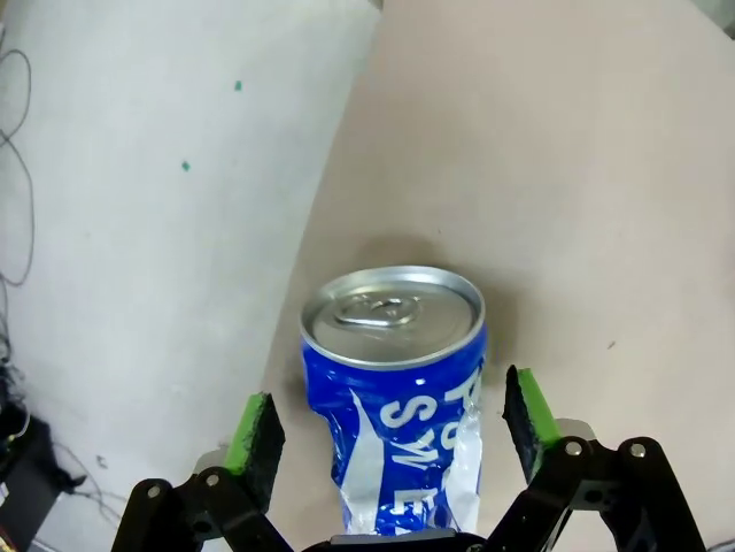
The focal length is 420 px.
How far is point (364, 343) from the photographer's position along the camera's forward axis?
10.7 centimetres

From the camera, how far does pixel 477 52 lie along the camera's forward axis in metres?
0.114

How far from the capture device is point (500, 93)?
0.388ft

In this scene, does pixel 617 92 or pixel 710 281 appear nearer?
pixel 617 92

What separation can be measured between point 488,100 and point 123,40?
1.140 metres

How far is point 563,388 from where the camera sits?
0.158 metres

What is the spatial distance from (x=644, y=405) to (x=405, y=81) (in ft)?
0.582

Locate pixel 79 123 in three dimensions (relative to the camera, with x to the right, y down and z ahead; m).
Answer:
(-0.801, -0.442, 0.902)

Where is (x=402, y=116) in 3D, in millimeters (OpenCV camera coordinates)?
(11, -51, 122)

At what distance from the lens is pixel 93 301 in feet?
3.592

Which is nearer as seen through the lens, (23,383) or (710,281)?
(710,281)

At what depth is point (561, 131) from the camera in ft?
0.399

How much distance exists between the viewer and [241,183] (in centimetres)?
97.5

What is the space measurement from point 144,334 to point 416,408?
1.246 m

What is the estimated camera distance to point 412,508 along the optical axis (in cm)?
12.2

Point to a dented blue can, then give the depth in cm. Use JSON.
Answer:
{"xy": [393, 380], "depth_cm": 9.6}

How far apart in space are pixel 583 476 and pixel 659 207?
10.6 cm

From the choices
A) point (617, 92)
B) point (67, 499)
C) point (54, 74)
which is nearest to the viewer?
point (617, 92)
